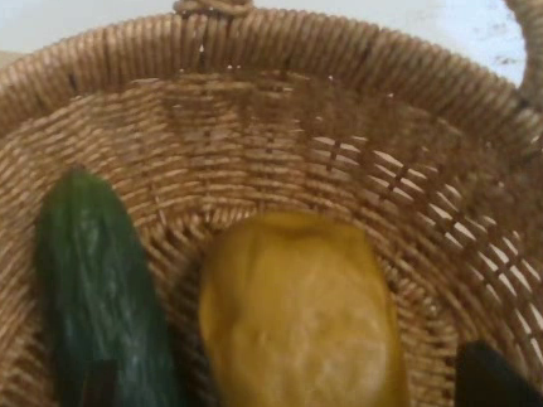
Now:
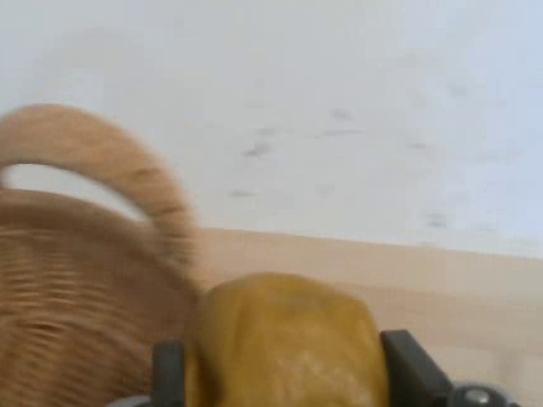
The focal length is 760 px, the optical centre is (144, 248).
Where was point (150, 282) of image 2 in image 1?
[458, 162]
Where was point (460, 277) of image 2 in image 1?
out of view
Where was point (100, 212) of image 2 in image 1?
[404, 44]
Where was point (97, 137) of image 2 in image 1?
out of view
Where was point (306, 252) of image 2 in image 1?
out of view
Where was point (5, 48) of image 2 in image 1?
out of view
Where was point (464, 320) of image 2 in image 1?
out of view
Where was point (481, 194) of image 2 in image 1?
out of view
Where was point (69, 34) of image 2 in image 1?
out of view
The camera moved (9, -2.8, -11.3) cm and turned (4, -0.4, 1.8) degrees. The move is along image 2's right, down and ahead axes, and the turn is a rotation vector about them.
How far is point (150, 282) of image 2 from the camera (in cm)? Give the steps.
Match in image 1: (458, 162)
Lens distortion: small
With the camera's turn undone = (458, 162) rotated by (-4, 0.4, -1.8) degrees = (460, 205)
Disparity in x = 460 - 150 = 310 px
Pixels from centre = 460 - 144 = 316 px
Depth = (focal length * move right - pixels from centre * move ahead) / disparity = (760 * 9 - 316 * (-11.3)) / 310 = (6840 - (-3570.8)) / 310 = 10410.8 / 310 = 33.6 cm
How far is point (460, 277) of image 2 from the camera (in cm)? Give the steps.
Match in image 1: out of view, so can't triangulate
Depth by eye ~ 37.3 cm
